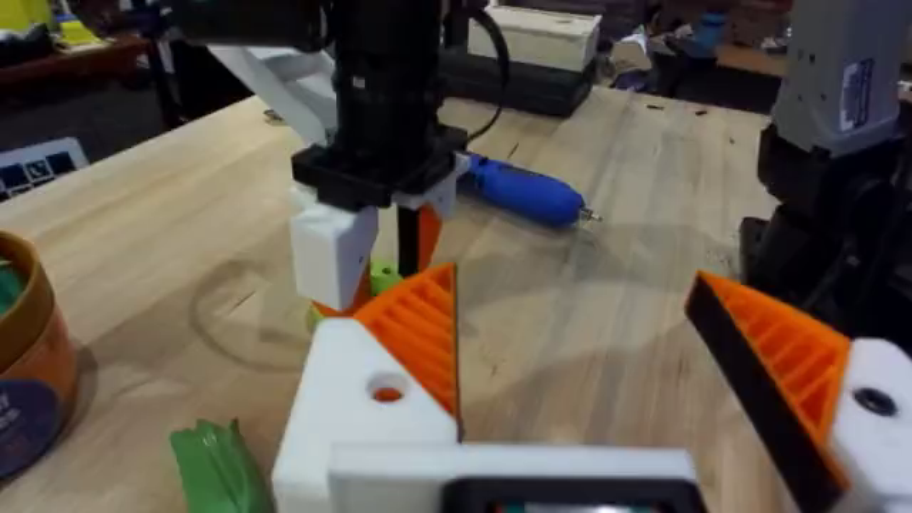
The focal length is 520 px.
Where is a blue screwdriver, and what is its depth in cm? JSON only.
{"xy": [533, 194], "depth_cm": 52.2}
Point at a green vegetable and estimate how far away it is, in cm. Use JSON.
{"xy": [223, 479], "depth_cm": 26.6}
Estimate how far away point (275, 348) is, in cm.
38.5
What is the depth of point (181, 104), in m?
2.62
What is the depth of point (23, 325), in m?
0.27
